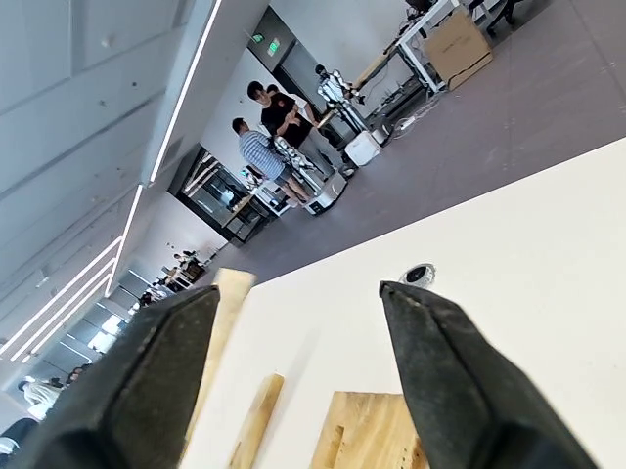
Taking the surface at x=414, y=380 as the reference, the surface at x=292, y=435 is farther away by 263 millimetres.
